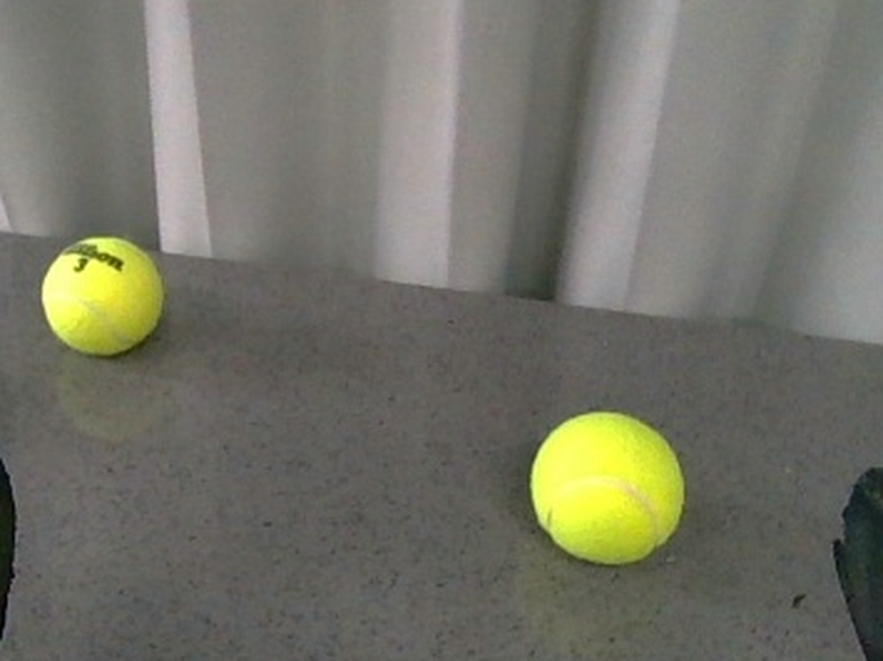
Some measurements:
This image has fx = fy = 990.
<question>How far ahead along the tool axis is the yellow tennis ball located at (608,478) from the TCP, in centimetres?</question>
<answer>25</answer>
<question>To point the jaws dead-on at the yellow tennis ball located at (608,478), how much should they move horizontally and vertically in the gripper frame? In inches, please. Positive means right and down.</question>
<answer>4, 9</answer>
